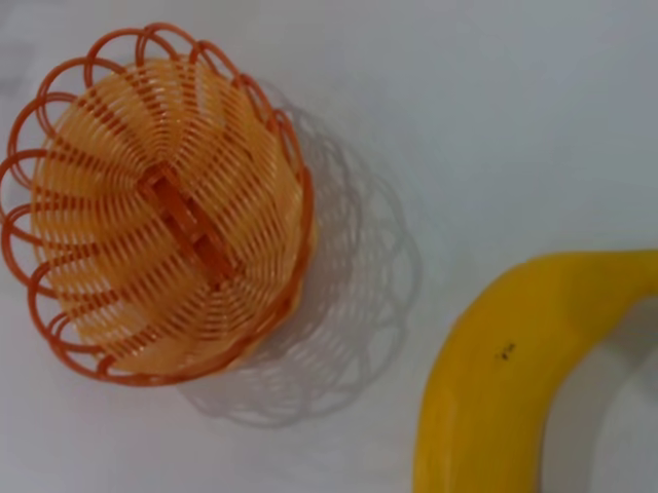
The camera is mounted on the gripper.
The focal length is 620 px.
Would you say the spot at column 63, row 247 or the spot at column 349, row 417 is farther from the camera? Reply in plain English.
The spot at column 63, row 247 is the farther one.

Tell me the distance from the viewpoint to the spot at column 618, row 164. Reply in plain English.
It's about 22.4 cm away.

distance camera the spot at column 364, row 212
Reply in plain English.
The depth is 25.7 cm.

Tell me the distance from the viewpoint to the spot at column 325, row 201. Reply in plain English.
Close to 26.6 cm.

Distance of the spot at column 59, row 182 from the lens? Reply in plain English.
Approximately 29.0 cm.

